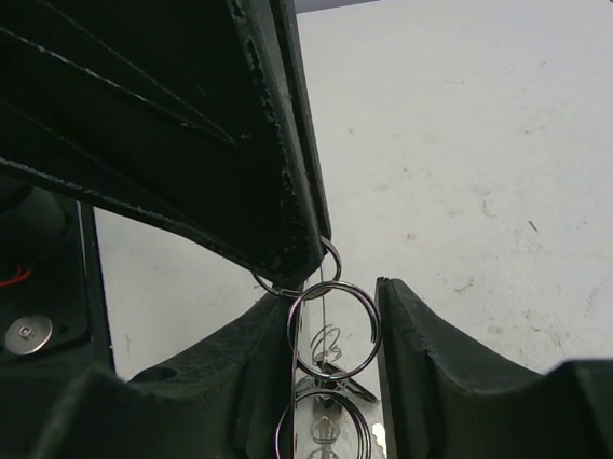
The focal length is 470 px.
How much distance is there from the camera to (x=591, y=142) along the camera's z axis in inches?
17.85

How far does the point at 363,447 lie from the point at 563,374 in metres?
0.28

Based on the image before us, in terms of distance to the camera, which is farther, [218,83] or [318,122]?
[318,122]

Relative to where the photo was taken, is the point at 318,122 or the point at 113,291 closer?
the point at 113,291

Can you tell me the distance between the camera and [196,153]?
0.09 metres

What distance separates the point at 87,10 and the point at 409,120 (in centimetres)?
43.1

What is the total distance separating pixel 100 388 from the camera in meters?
0.04

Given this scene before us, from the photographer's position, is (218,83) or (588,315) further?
(588,315)

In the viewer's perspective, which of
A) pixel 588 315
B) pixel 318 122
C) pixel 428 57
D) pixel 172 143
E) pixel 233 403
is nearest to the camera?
pixel 233 403

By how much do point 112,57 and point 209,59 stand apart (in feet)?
0.05

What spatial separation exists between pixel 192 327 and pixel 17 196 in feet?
0.47

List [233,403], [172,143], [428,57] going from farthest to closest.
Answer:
[428,57], [172,143], [233,403]

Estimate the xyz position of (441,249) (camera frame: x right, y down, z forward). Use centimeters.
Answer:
(11.2, 1.7, 37.8)

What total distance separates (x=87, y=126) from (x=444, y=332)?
79 millimetres

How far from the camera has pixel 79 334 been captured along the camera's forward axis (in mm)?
335

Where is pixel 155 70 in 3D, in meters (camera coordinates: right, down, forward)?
(-0.025, -0.027, 0.081)

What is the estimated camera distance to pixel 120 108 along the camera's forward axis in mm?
85

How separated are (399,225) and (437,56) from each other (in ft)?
0.87

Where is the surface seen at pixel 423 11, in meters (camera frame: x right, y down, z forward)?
(0.157, -0.291, 0.609)

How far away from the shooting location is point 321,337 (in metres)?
0.33

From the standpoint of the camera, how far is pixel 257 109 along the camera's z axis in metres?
0.08

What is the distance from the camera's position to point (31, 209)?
0.34 metres

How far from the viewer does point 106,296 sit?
1.182ft
